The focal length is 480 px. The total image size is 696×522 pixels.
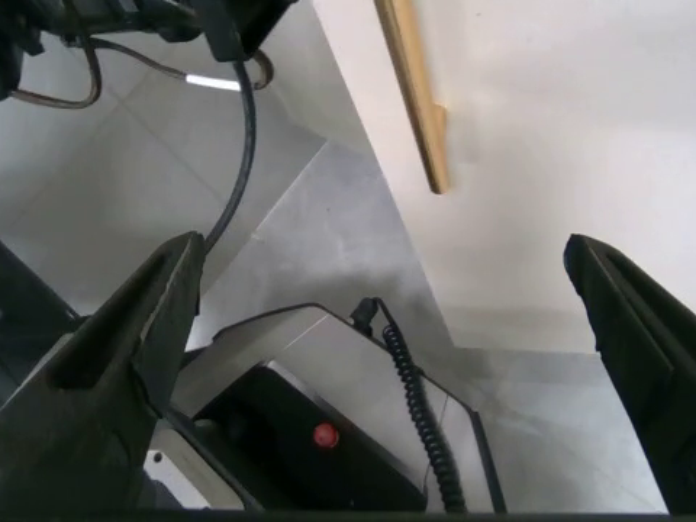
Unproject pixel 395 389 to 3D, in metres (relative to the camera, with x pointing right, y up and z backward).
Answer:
(0.066, -0.177, -0.651)

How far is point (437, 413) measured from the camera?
62.9cm

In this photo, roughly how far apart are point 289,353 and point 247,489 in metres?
0.202

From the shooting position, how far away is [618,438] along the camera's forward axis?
63.3cm

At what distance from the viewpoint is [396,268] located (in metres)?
0.842

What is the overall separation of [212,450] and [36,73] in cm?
51.8

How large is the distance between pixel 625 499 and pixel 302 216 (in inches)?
27.33

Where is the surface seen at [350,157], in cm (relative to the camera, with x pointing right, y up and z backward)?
(0.6, 20.5, -93.1)

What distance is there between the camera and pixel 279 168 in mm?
917

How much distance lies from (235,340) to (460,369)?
0.353 m

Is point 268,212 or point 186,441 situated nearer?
point 186,441

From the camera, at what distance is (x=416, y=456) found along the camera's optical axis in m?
0.611

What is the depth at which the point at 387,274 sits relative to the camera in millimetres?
846

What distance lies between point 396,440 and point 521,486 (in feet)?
0.662

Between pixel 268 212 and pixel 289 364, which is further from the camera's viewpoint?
pixel 268 212

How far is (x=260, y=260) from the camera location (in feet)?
3.140

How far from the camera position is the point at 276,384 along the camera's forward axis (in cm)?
66.5

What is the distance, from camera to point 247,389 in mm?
664

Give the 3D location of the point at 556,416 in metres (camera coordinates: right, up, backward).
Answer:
(0.300, -0.225, -0.674)

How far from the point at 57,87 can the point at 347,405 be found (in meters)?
0.561
